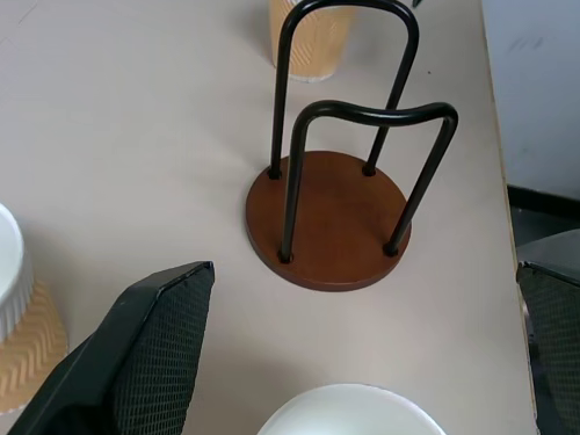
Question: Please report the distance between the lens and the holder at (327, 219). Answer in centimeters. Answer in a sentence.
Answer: It's 28.0 centimeters away.

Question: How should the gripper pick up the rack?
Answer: Grip one of its black bars

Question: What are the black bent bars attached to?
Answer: A round brown base

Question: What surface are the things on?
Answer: A pale, plain tabletop

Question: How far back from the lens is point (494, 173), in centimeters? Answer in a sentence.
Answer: I'd estimate 32.6 centimeters.

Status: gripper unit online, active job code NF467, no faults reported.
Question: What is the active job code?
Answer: The active job code is NF467.

